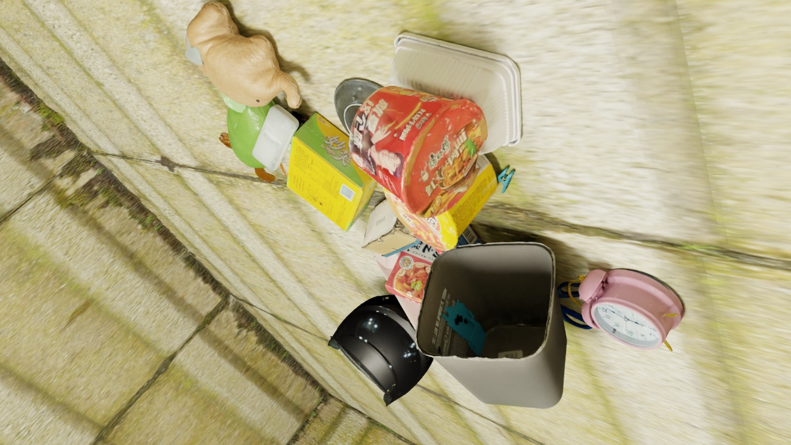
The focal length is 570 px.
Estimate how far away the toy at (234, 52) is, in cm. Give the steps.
Opposite edges: (189, 23), (299, 107)
True span across the view ≈ 22.6 cm
Span in pixels = √((299 - 189)² + (107 - 23)²) = 138 px
Depth = focal length · true span / span in pixels = 570 · 22.6 / 138 = 93.3 cm
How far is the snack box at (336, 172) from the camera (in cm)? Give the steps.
Opposite edges: (291, 140), (370, 200)
True span across the view ≈ 18.3 cm
Span in pixels = √((370 - 291)² + (200 - 140)²) = 99 px
Depth = focal length · true span / span in pixels = 570 · 18.3 / 99 = 105.4 cm
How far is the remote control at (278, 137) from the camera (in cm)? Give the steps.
Opposite edges: (287, 111), (262, 164)
True span across the view ≈ 10.4 cm
Span in pixels = √((287 - 262)² + (164 - 111)²) = 59 px
Depth = focal length · true span / span in pixels = 570 · 10.4 / 59 = 100.5 cm
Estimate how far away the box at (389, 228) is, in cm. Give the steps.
Opposite edges: (377, 204), (412, 246)
True span across the view ≈ 9.9 cm
Span in pixels = √((412 - 377)² + (246 - 204)²) = 55 px
Depth = focal length · true span / span in pixels = 570 · 9.9 / 55 = 102.6 cm
